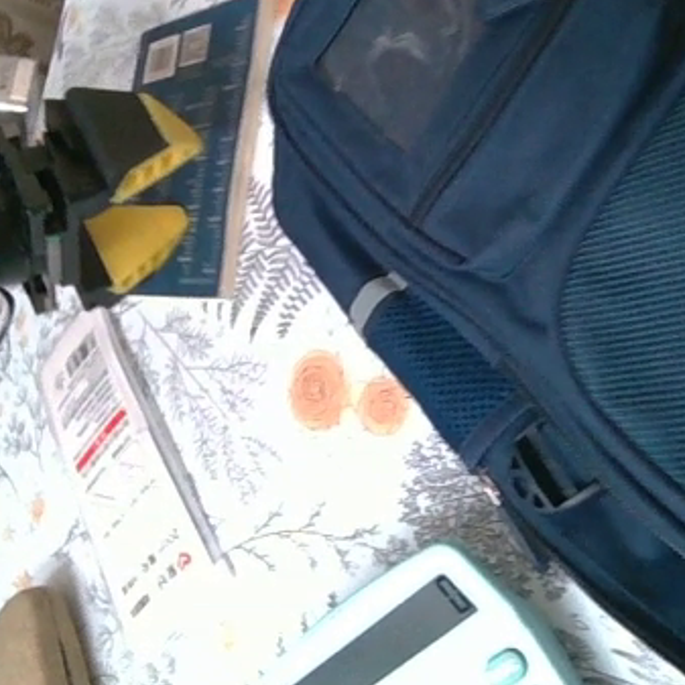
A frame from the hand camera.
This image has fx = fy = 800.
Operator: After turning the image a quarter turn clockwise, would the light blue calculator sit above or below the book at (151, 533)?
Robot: Below.
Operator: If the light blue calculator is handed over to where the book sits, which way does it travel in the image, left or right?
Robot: Left.
